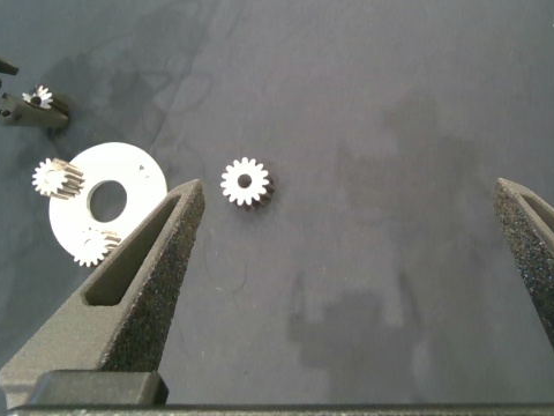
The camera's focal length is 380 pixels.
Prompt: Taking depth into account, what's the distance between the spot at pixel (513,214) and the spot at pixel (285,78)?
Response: 37.0 cm

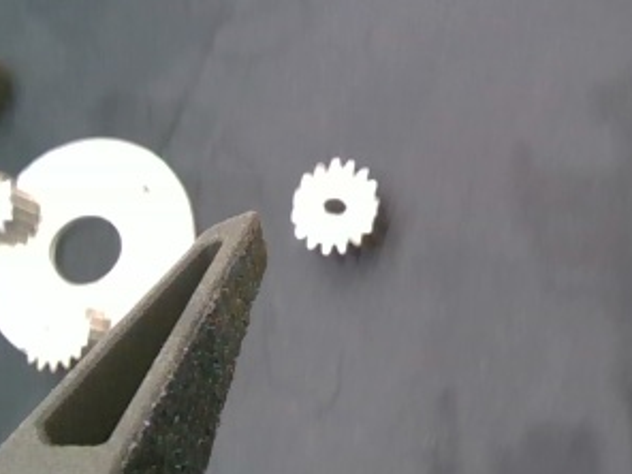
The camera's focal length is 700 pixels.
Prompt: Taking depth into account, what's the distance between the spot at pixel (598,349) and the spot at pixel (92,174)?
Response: 33.1 cm

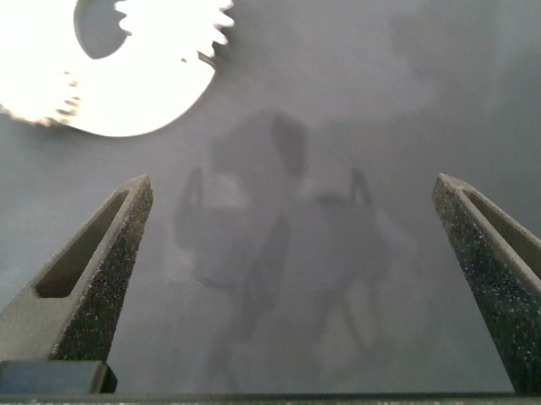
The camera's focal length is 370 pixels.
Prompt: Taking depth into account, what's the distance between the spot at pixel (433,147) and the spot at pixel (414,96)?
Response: 3.4 cm

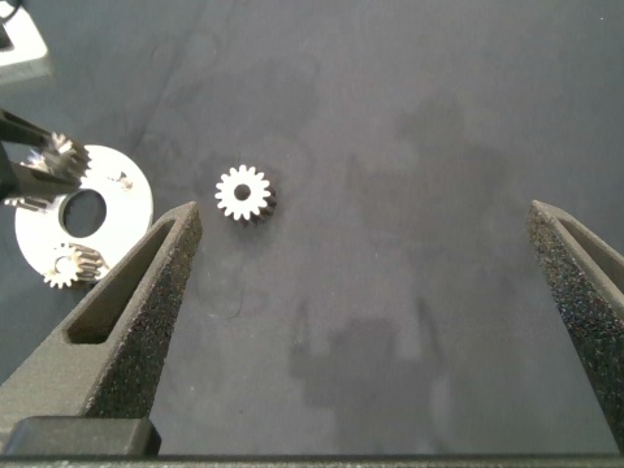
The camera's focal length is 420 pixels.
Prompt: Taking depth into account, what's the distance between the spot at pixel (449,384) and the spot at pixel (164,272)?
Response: 32.6 cm

